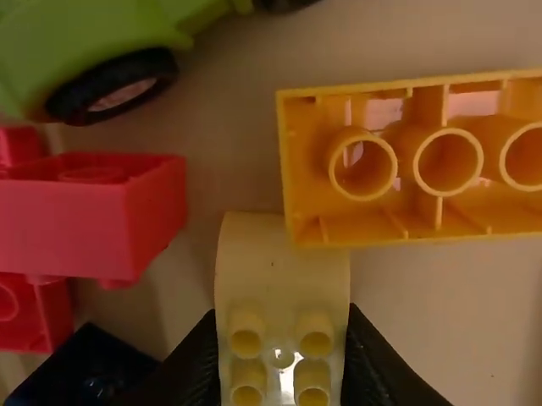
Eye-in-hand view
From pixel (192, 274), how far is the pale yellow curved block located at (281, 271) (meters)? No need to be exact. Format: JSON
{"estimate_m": 0.04}

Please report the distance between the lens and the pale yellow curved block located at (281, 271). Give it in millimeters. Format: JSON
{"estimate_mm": 76}

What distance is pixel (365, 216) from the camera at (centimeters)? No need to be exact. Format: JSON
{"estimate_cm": 8}

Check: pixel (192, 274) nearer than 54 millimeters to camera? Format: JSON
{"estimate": false}

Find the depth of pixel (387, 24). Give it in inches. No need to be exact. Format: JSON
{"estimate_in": 3}

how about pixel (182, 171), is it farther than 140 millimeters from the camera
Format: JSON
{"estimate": false}

